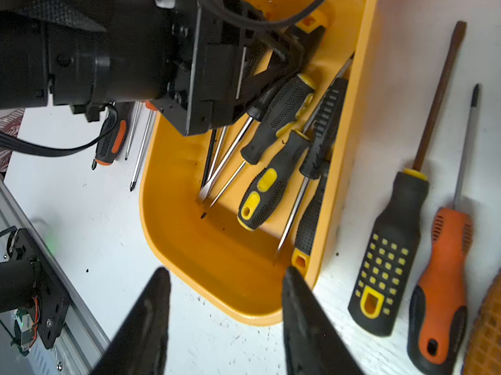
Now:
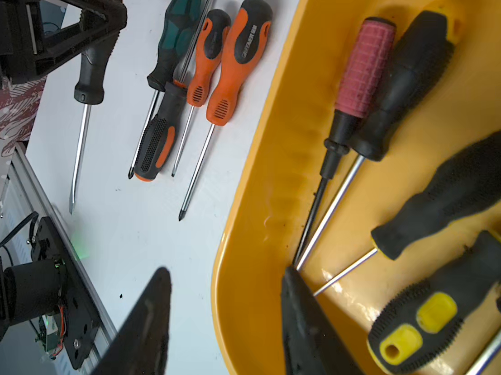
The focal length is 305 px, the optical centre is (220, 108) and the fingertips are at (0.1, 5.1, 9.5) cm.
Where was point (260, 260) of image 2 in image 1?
[176, 186]
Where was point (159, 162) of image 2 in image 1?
[115, 148]
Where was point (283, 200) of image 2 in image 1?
[194, 145]
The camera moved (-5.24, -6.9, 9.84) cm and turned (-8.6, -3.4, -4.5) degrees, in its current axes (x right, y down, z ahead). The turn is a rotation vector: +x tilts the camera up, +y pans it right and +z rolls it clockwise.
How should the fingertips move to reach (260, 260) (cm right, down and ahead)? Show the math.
Same point in image 1: (176, 186)
Lens distortion: small
Without the rotation = (176, 186) rotated by (8.6, 3.4, 4.5) degrees = (191, 136)
Parallax in y = 136 - 260 = -124 px
Pixels from centre = 136 - 108 = 28 px
Depth = (focal length * move down - pixels from centre * move ahead) / parallax = (305 * (-6.9) - 28 * 9.84) / (-124) = (-2104.5 - 275.52) / (-124) = -2380.02 / (-124) = 19.2 cm
Right of the camera ~ 2.5 cm
Down from the camera ~ 9.0 cm
From the fingertips = (right, down, depth) - fingertips = (2.5, 9.0, 19.2) - (0.1, 5.1, 9.5) = (2.4, 3.9, 9.7) cm
Would the fingertips close on that exact spot? no
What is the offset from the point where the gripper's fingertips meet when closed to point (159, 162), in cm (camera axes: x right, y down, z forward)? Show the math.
Same point in image 1: (115, 148)
Lens distortion: small
Without the rotation = (115, 148) rotated by (8.6, 3.4, 4.5) degrees = (135, 94)
Parallax in y = 94 - 162 = -68 px
Pixels from centre = 94 - 108 = -14 px
Depth = (focal length * move down - pixels from centre * move ahead) / parallax = (305 * (-6.9) - (-14) * 9.84) / (-68) = (-2104.5 - (-137.76)) / (-68) = -1966.74 / (-68) = 28.9 cm
Right of the camera ~ -5.7 cm
Down from the camera ~ 4.8 cm
From the fingertips = (right, down, depth) - fingertips = (-5.7, 4.8, 28.9) - (0.1, 5.1, 9.5) = (-5.8, -0.3, 19.4) cm
Would the fingertips close on that exact spot? no
